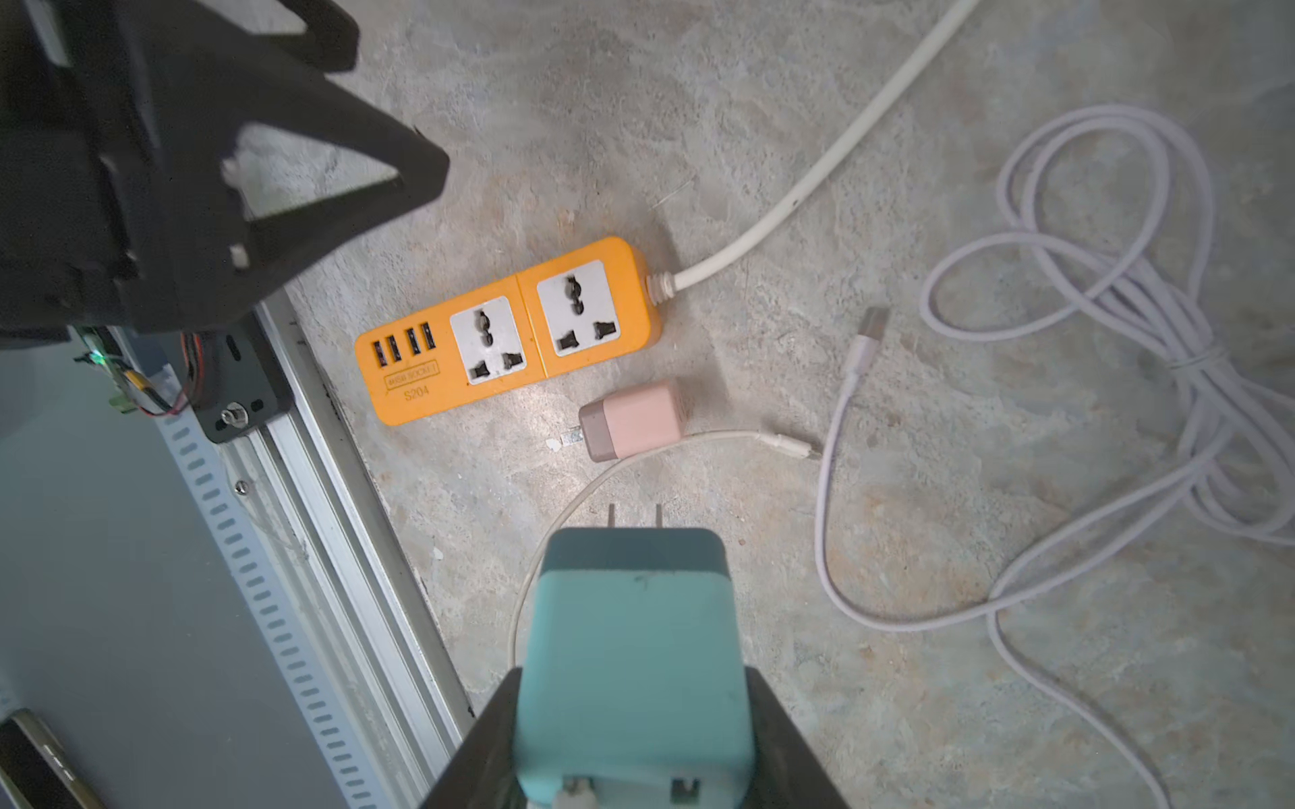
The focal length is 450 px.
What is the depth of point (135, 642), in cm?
37.8
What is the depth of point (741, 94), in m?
0.21
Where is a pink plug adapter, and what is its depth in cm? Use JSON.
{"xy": [631, 423], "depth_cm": 21.8}
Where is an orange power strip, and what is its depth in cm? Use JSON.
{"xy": [564, 315], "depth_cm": 22.0}
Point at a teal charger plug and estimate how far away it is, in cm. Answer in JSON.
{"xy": [631, 698], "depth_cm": 7.3}
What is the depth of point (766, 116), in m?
0.21
